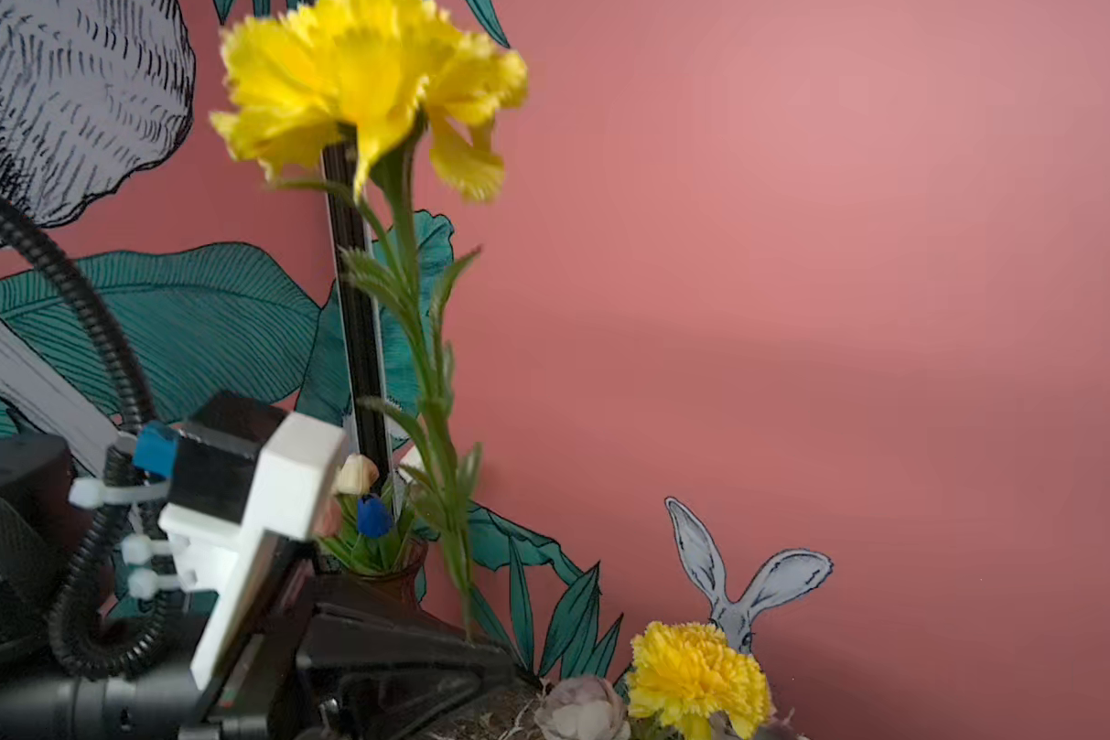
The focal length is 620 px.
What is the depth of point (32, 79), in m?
0.535
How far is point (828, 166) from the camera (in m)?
0.486
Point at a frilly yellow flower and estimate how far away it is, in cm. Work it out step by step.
Location: (366, 60)
Edge pixels: (226, 66), (502, 107)
Apparent span = √((502 - 226)² + (107 - 66)²) = 279 px
Physical span ≈ 6.6 cm
Depth = focal length · physical span / apparent span = 620 · 6.6 / 279 = 14.7 cm
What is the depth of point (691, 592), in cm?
66.4
